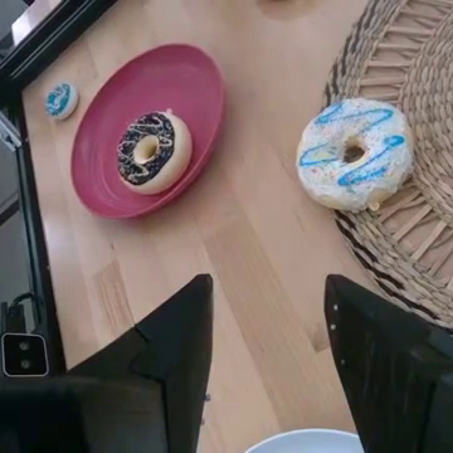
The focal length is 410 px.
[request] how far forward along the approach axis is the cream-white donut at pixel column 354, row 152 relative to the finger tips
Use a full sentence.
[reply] Measured along the approach axis, the fingertips are short of the cream-white donut at pixel column 354, row 152 by 0.198 metres.
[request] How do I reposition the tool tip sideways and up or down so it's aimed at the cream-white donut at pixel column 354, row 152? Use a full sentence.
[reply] To face the cream-white donut at pixel column 354, row 152 head-on, the hand should translate 0.073 metres right and 0.001 metres up.
